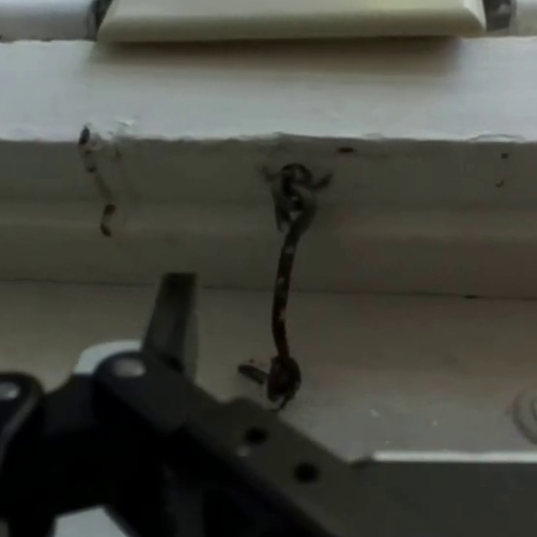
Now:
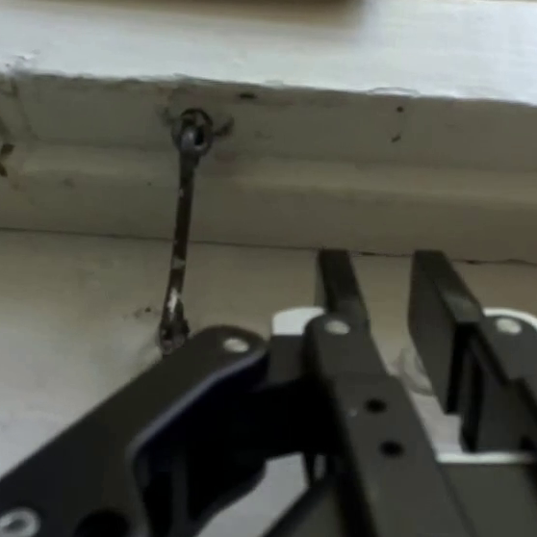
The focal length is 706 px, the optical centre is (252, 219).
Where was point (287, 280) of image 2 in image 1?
[393, 325]
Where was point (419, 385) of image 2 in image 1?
[536, 435]
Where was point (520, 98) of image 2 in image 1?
out of view
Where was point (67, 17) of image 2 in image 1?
[164, 81]
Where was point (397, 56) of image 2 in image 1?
[498, 100]
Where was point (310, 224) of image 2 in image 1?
[411, 271]
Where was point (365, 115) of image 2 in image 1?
[467, 163]
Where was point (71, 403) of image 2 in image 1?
hidden
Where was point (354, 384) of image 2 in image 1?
on the gripper
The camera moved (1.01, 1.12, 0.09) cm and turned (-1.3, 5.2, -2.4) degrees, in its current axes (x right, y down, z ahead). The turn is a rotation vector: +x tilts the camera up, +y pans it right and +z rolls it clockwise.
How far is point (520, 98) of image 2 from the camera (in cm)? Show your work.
Same point in image 1: out of view, so can't triangulate
Estimated depth ≈ 18.7 cm
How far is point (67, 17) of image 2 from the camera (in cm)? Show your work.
Same point in image 1: (164, 81)
Lens distortion: small
Corrected for the turn = (164, 81) rotated by (1.3, -5.2, 2.4) degrees = (104, 57)
Disparity in y = 57 − 17 = 40 px
Pixels from centre = 57 − 219 = -162 px
Depth = (focal length × move down − pixels from centre × move ahead) ÷ disparity = (706 × 1.12 − (-162) × 0.09) ÷ 40 = (790.72 − (-14.58)) ÷ 40 = 805.3 ÷ 40 = 20.1 cm
